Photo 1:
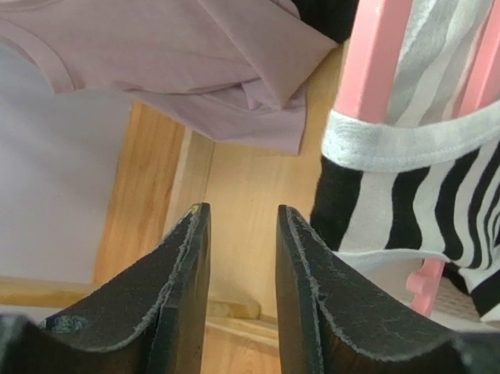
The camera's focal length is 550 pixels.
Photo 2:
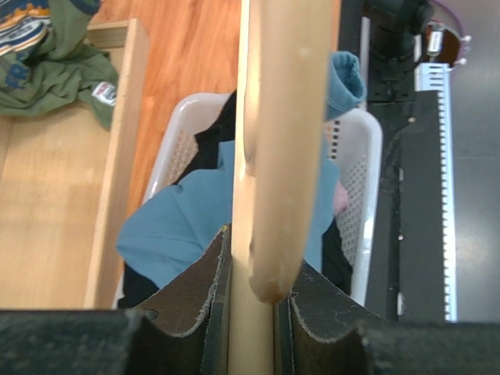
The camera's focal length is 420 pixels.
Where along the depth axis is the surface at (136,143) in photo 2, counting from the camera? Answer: 0.659 m
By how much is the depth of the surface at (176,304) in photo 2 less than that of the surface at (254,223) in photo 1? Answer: 0.616 m
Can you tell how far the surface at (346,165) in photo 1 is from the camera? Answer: 0.145 m
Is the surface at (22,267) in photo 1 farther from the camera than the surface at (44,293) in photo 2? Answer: yes
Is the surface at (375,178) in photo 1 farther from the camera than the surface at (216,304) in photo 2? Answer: yes
